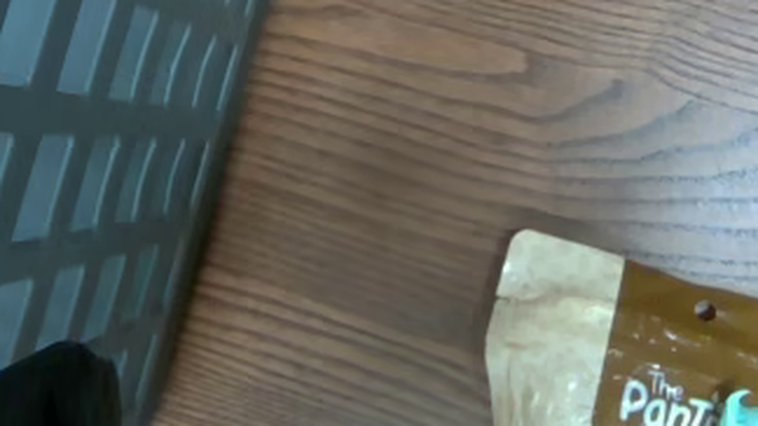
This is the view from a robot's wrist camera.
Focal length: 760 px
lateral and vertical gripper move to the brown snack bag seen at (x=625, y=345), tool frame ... right by 54 millimeters, down by 119 millimeters
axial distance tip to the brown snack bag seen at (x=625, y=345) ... 138 millimeters
